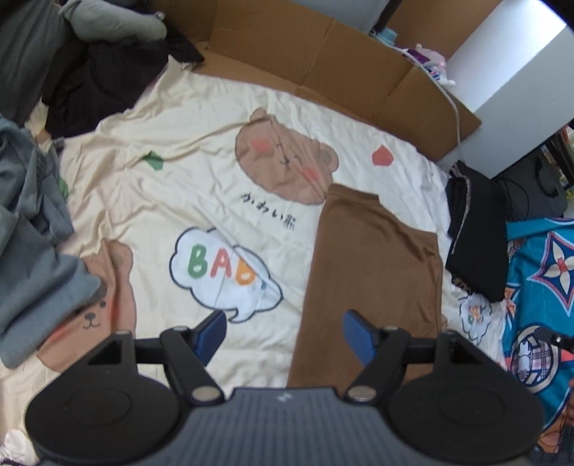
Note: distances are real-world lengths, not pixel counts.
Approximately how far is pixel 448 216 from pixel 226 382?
0.60m

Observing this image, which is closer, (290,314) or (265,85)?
(290,314)

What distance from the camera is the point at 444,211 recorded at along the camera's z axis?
57.0 centimetres

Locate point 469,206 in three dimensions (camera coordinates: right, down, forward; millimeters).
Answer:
(419, -106, 489)

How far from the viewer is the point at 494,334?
52.6 centimetres

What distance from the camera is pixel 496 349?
51.0cm

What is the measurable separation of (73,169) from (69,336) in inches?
10.08

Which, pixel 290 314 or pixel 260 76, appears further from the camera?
pixel 260 76

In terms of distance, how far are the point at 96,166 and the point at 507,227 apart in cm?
103.8

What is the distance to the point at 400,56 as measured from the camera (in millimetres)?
444

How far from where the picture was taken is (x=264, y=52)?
21.45 inches

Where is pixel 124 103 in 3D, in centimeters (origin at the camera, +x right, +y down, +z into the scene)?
(-29.5, -27.8, 36.9)

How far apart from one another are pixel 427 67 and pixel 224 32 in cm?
53.5

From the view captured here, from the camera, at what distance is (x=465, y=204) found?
1.633 ft

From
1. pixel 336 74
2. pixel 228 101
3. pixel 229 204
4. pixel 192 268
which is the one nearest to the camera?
pixel 192 268

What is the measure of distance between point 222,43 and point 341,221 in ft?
1.92

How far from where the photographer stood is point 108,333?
0.926ft

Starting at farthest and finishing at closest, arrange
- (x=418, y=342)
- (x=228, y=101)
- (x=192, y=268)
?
(x=228, y=101)
(x=192, y=268)
(x=418, y=342)

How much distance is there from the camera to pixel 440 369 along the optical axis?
6.2cm

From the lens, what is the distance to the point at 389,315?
1.349ft

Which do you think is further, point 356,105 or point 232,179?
point 356,105

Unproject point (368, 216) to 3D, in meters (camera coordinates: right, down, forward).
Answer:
(0.152, -0.066, 0.459)

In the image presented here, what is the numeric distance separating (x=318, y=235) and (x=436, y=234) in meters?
0.28
